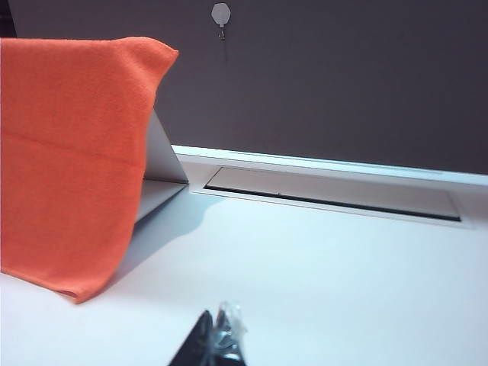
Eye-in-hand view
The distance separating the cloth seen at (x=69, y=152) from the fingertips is thirty-two centimetres.
